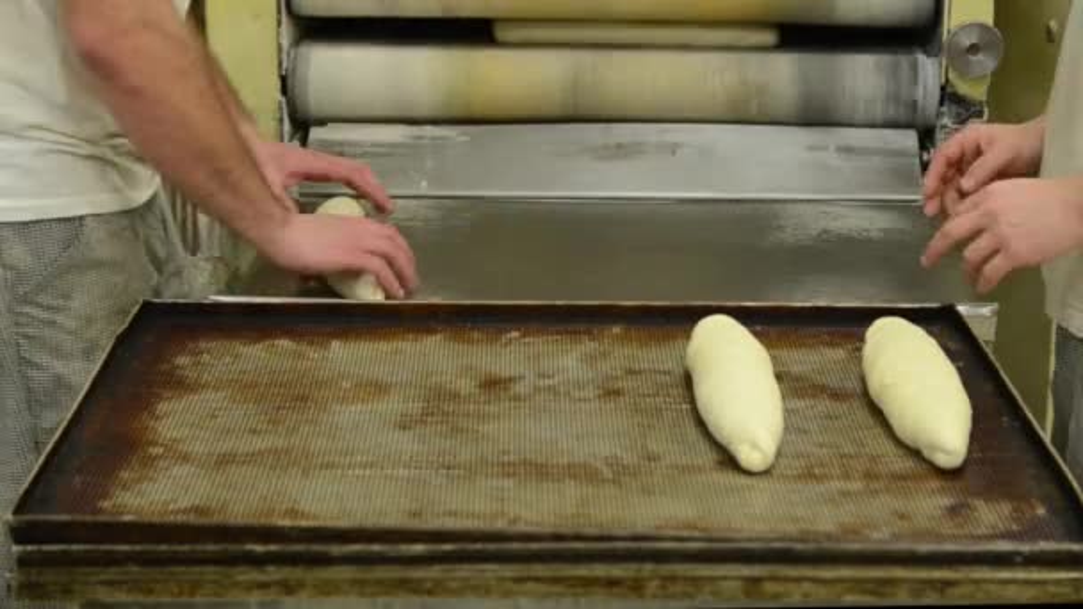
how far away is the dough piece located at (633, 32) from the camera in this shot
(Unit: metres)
~1.903 metres
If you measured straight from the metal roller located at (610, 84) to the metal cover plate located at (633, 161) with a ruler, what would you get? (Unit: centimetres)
~7.7 centimetres
